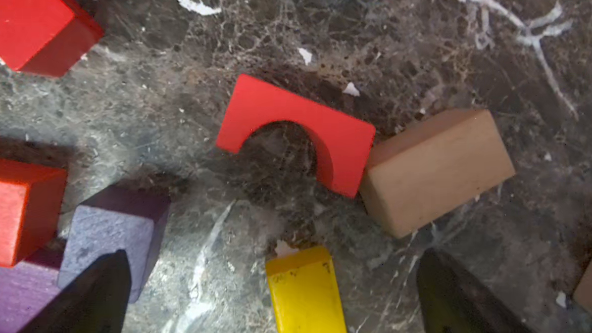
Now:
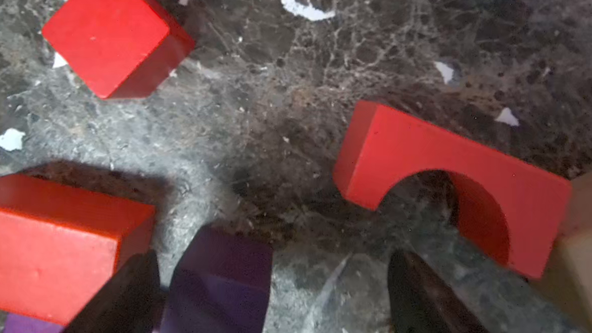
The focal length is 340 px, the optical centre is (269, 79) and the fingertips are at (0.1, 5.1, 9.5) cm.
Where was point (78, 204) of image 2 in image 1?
out of view
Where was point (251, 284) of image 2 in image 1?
[142, 218]
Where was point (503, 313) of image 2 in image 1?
[351, 239]
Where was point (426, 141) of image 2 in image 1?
[274, 99]
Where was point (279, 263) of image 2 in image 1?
[175, 212]
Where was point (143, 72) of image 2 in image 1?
[53, 51]
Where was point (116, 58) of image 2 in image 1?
[27, 38]
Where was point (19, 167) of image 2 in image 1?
out of view
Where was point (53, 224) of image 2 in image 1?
out of view
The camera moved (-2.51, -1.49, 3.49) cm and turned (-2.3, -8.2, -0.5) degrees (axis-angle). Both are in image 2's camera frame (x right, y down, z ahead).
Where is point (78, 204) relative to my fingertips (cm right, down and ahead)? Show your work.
Match in image 1: out of view, so can't triangulate
Depth ≈ 11.9 cm
Right of the camera ≈ -6.7 cm
Down from the camera ≈ 4.1 cm
Offset = (right, down, depth) − fingertips = (-6.7, 4.1, 11.9) − (0.1, 5.1, 9.5) = (-6.8, -1.0, 2.4) cm
If I closed now, would that point be between the fingertips? no
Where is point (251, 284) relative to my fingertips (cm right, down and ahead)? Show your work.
Match in image 1: (142, 218)
Lens distortion: small
Without the rotation = (142, 218) rotated by (2.3, 8.2, 0.5) degrees = (195, 196)
Disparity in y = 196 − 284 = -88 px
Pixels from centre = 196 − 79 = 117 px
Depth = (focal length × move down − pixels from centre × move ahead) ÷ disparity = (340 × (-1.49) − 117 × 3.49) ÷ (-88) = (-506.6 − 408.33) ÷ (-88) = -914.93 ÷ (-88) = 10.4 cm
Right of the camera ≈ -0.5 cm
Down from the camera ≈ 5.8 cm
Offset = (right, down, depth) − fingertips = (-0.5, 5.8, 10.4) − (0.1, 5.1, 9.5) = (-0.6, 0.7, 0.9) cm
If I closed now, would that point be between the fingertips? maybe
